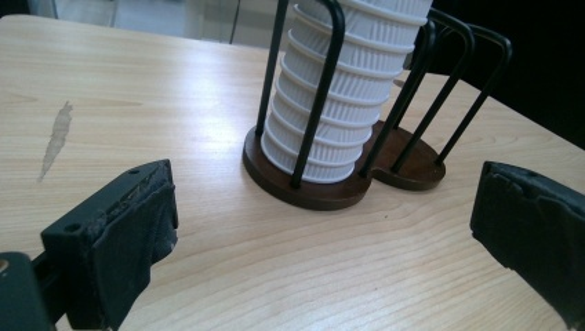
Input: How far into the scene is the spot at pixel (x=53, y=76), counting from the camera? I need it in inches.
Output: It's about 10.2 inches away.
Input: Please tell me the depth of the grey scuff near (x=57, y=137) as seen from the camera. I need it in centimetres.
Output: Approximately 20.3 centimetres.
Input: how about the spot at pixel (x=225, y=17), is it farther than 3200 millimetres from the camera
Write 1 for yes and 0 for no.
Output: 0
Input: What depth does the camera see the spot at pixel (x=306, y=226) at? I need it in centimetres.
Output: The camera is 19.9 centimetres from the spot at pixel (x=306, y=226).
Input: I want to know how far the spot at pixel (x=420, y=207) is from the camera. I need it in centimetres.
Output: Close to 25.1 centimetres.
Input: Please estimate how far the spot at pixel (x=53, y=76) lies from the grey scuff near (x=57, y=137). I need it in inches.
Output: Just about 3.7 inches.
